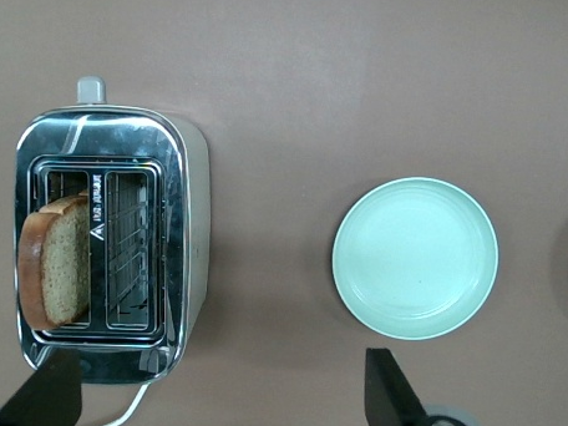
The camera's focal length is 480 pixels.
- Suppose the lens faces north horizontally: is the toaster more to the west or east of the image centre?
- West.
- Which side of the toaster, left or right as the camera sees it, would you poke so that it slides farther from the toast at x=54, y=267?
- Left.
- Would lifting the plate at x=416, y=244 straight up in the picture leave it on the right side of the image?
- Yes.
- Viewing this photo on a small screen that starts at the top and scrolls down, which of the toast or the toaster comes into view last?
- The toast.
